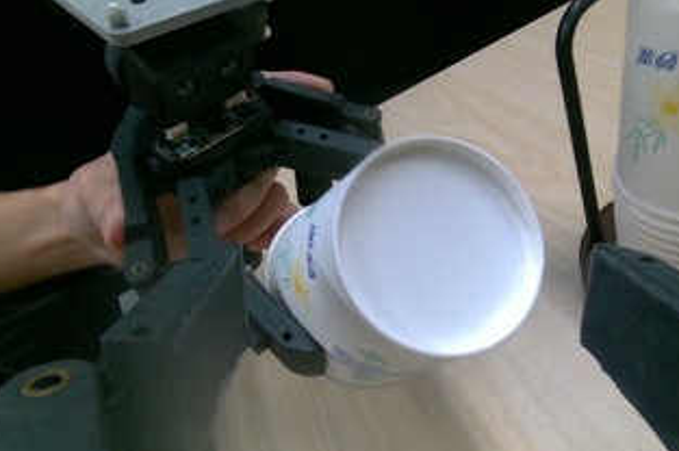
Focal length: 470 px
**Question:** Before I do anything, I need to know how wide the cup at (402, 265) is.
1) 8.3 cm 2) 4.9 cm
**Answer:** 2

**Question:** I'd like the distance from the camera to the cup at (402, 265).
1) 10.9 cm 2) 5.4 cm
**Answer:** 1

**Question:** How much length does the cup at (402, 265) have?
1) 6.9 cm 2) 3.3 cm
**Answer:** 1

